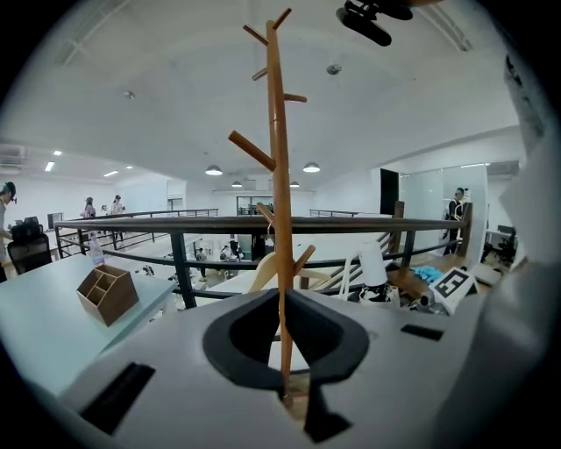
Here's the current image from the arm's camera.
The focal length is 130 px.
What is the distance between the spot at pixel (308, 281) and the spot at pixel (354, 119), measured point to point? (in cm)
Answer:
372.9 centimetres
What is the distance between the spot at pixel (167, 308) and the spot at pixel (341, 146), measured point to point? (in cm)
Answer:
467.9 centimetres
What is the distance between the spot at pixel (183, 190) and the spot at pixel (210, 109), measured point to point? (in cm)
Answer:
312.3 centimetres
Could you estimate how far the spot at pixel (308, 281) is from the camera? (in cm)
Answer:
213.3 centimetres
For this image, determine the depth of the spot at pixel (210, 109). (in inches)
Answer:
83.3 inches
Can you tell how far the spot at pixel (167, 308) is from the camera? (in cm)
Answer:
41.4 centimetres
